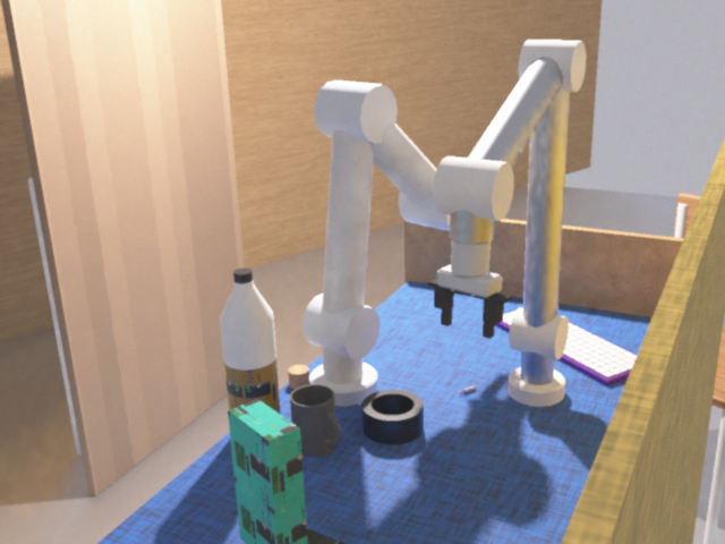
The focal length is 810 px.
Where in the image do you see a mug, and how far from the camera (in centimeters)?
(315,419), 133.6 centimeters

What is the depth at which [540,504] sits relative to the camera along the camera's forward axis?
122.5 centimetres

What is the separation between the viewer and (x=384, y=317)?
189.1cm

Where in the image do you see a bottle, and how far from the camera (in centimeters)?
[249, 346], 131.6 centimeters

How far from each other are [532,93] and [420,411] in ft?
1.84

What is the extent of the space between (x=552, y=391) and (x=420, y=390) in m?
0.25

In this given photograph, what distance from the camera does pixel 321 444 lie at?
1.35m

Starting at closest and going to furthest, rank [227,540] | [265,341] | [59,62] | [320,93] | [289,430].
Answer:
[289,430] < [227,540] < [265,341] < [320,93] < [59,62]

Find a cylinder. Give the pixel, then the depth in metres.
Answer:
(298, 376), 1.573 metres

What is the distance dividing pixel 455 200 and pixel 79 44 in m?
1.54

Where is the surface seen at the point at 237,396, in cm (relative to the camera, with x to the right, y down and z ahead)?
(-20.8, 20.7, 135.3)

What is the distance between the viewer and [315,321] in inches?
59.00

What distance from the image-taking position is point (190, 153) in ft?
8.94

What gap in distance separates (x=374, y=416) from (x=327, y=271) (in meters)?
0.28

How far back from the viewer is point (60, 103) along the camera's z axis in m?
2.20

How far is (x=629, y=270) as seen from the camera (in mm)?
1838

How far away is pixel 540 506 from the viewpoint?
4.011 ft

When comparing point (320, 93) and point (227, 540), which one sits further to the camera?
point (320, 93)

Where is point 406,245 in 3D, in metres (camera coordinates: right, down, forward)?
(0.112, -0.068, 2.077)

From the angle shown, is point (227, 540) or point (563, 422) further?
point (563, 422)
